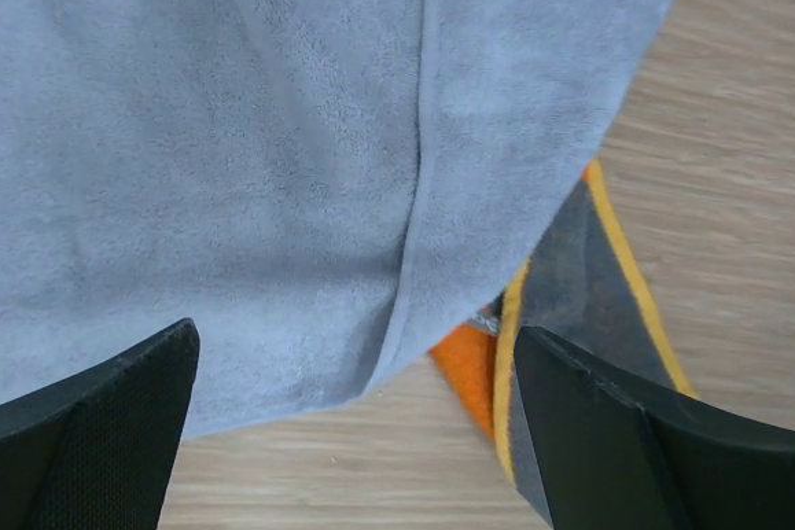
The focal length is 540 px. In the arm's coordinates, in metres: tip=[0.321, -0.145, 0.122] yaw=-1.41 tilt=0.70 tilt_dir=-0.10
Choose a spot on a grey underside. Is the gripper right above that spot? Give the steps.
Grey underside: at (276, 142)
Where the gripper would land: (312, 263)
Error right in the image ≈ -0.015 m
Error up in the image ≈ 0.056 m
Image right, in the arm's axes = (cos(yaw), sin(yaw)) = (cos(-1.41), sin(-1.41)) = (0.160, -0.987)
Image up, in the arm's axes = (-sin(yaw), cos(yaw)) = (0.987, 0.160)
Move = error right × image right + error up × image up = -0.015 × (0.160, -0.987) + 0.056 × (0.987, 0.160) = (0.053, 0.024) m
Goal = tip + move = (0.321, -0.145) + (0.053, 0.024) = (0.374, -0.121) m
Length of the move = √(0.053² + 0.024²) = 0.058 m
Lined up (within 0.02 m)? 0.058 ≥ 0.02, so no
